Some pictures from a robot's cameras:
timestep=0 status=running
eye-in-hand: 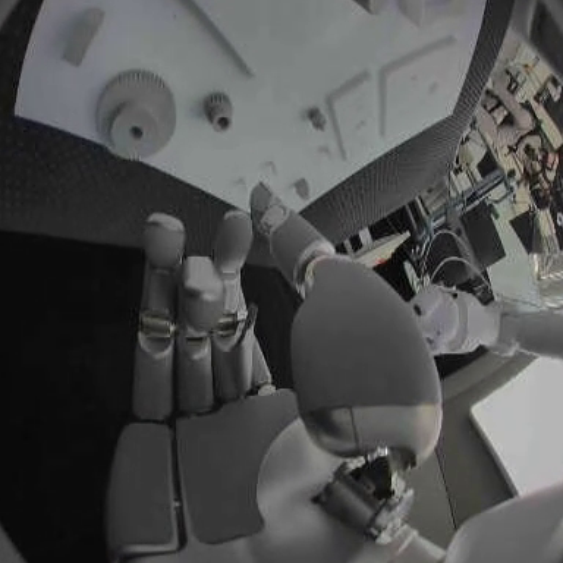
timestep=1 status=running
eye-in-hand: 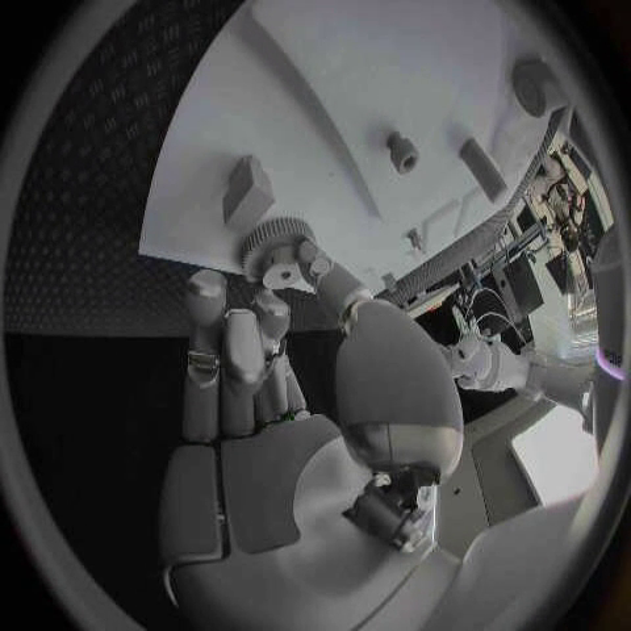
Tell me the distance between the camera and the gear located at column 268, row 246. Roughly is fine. 114 mm
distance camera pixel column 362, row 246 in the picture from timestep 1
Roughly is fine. 180 mm
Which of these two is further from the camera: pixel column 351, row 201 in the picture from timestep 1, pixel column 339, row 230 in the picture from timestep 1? Pixel column 339, row 230 in the picture from timestep 1
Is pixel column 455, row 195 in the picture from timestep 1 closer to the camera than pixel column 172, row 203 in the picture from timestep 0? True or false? True
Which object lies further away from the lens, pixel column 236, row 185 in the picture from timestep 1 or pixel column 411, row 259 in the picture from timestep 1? Pixel column 411, row 259 in the picture from timestep 1
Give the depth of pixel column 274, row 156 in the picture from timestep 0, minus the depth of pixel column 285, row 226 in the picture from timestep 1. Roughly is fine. 103 mm
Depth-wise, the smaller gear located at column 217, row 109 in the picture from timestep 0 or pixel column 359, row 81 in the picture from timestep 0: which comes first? The smaller gear located at column 217, row 109 in the picture from timestep 0
